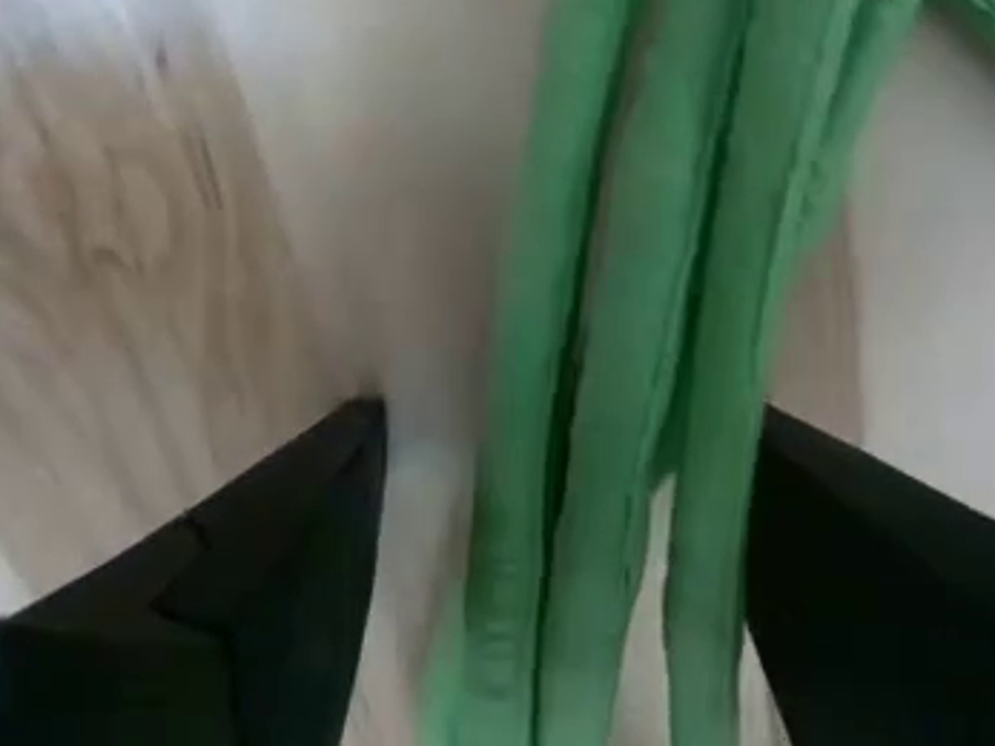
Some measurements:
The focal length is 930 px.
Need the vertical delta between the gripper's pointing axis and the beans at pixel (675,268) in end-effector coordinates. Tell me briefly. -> 27 millimetres up relative to the gripper axis.
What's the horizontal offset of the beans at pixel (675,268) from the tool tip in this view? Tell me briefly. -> About 10 millimetres right, I think.
